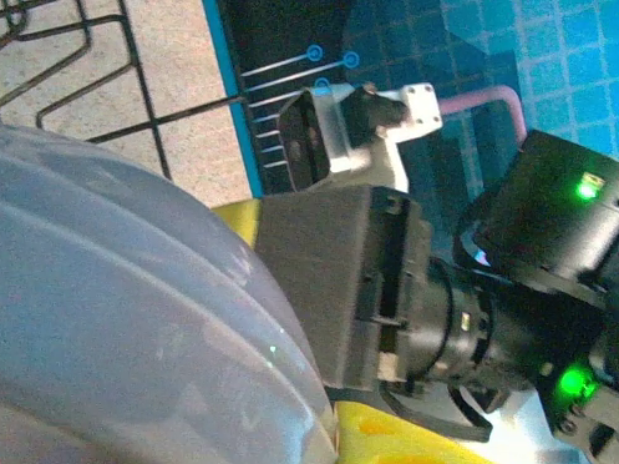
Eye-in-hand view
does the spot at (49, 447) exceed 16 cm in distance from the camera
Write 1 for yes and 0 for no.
0

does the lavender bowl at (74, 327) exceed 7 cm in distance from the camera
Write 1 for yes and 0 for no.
0

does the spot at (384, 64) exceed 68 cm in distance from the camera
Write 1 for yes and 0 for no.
0

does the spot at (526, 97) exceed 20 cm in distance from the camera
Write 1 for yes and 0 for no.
1

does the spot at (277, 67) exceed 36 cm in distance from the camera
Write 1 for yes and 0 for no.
1

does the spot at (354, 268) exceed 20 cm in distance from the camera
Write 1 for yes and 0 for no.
0

